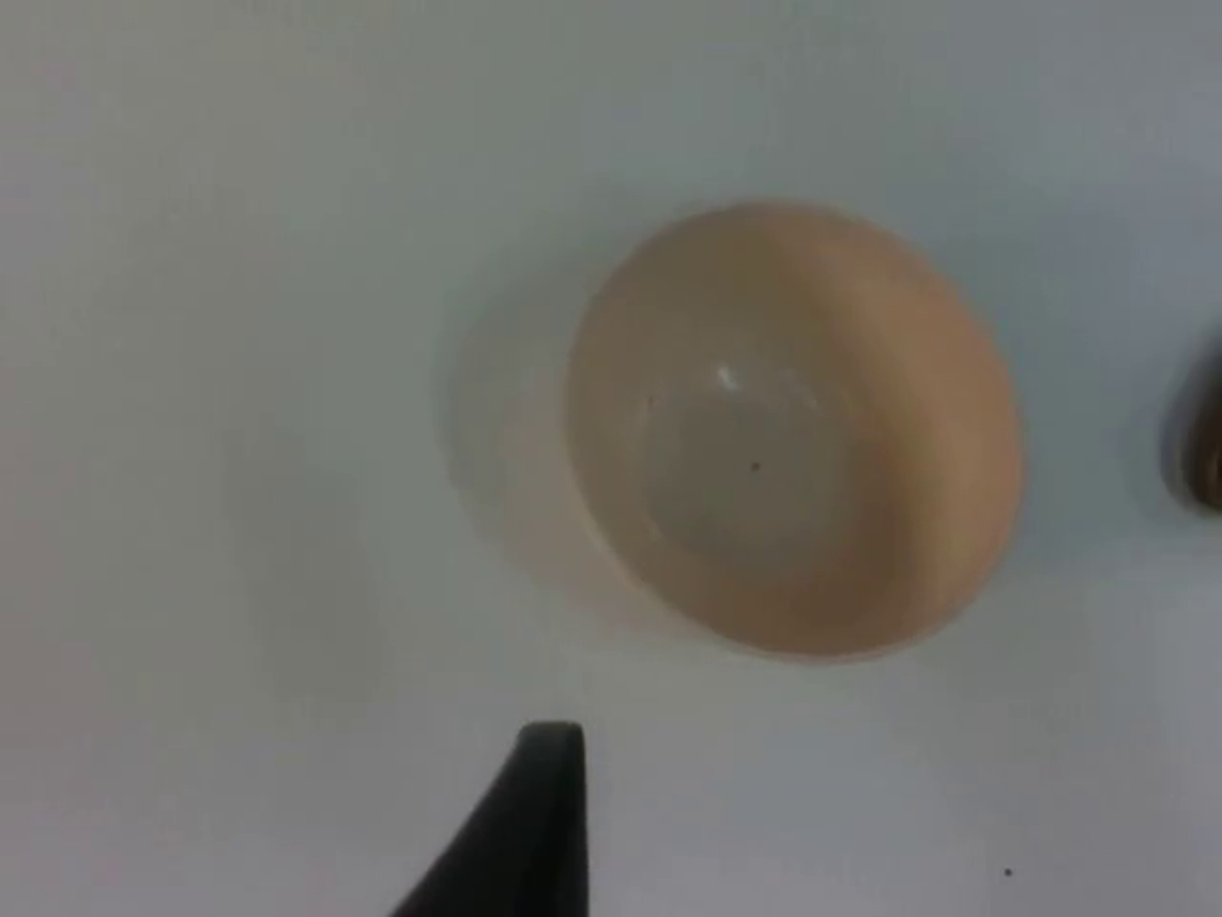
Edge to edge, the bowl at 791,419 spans 15 centimetres.
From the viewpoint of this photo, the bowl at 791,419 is 43 centimetres away.
